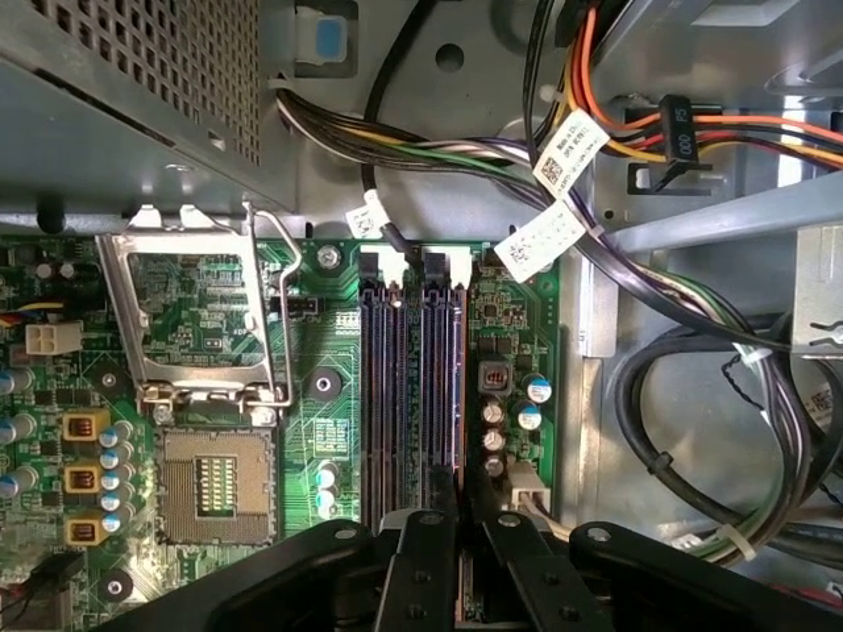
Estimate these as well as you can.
Q1. Which half of the photo could you skip when looking for the open CPU socket located at x=212, y=489, left or right?
A. left
B. right
A1. B.

Q2. Tapping the ram located at x=461, y=396 on its left side as the camera sees it: will that move the ram located at x=461, y=396 away from the open CPU socket located at x=212, y=489?
A. no
B. yes
A2. B.

